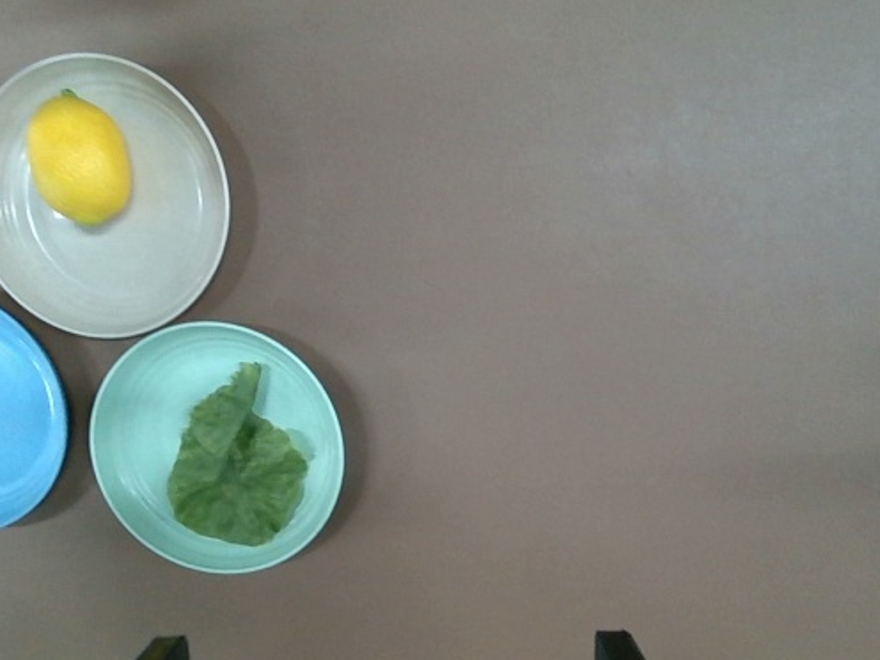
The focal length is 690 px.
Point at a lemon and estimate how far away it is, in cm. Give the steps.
Location: (75, 142)
Edge pixels: (65, 90), (91, 224)
Size in the image = sqrt((91 - 65)**2 + (224 - 90)**2) = 136 px
Real size ~ 8.8 cm
Distance = focal length * real size / size in the image = 690 * 8.8 / 136 = 44.6 cm
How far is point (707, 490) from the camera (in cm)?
52.0
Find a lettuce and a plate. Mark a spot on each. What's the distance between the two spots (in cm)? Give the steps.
Lettuce: pixel (236, 478), depth ~ 53.1 cm
Plate: pixel (114, 279), depth ~ 51.6 cm
Offset in the image plane ~ 17.6 cm
Depth offset = 53.1 - 51.6 = 1.5 cm
Distance = sqrt(offset in the image plane**2 + depth offset**2) = sqrt(17.6**2 + 1.5**2) = 17.7 cm
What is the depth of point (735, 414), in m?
0.51
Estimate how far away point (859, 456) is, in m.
0.51
